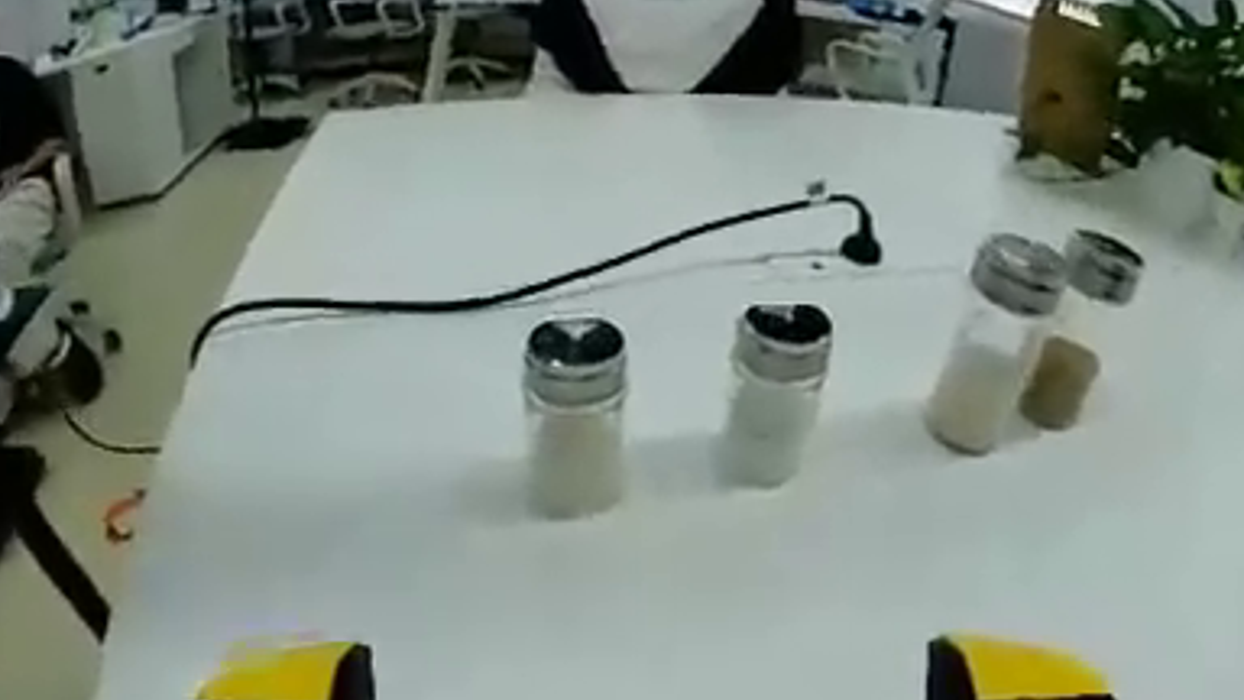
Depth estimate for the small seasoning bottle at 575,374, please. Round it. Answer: approx. 28 centimetres
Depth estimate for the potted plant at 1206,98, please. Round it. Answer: approx. 68 centimetres
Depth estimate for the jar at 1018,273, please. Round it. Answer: approx. 32 centimetres
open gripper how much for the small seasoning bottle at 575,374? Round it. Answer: approx. 4 centimetres
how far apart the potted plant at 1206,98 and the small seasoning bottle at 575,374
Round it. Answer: approx. 97 centimetres
